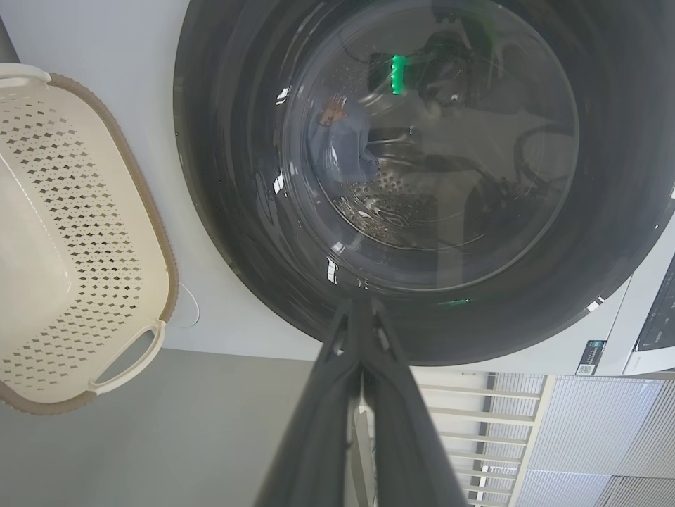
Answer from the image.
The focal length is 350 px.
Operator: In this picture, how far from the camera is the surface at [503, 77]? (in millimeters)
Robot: 288mm
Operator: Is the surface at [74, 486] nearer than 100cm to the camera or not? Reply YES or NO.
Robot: YES
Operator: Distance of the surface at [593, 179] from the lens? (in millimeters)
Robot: 283mm
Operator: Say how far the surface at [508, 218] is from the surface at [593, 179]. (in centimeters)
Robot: 8.1cm
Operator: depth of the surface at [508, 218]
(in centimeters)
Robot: 33.4cm
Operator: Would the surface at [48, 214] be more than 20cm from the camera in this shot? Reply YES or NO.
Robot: YES
